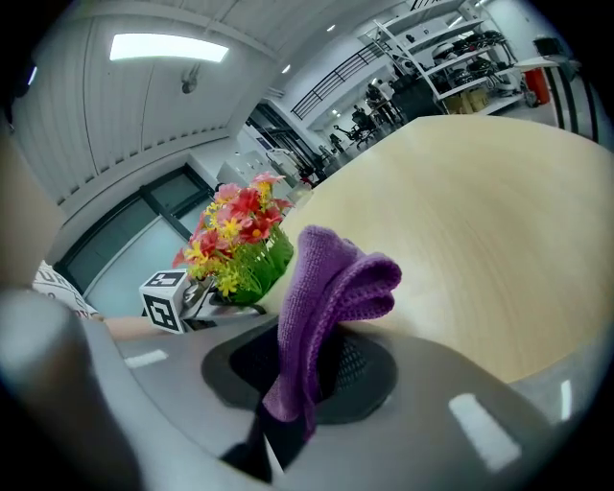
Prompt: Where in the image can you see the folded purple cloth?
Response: (326, 289)

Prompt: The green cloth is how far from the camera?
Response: green cloth not found

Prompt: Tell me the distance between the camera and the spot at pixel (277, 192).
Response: approximately 8.3 feet

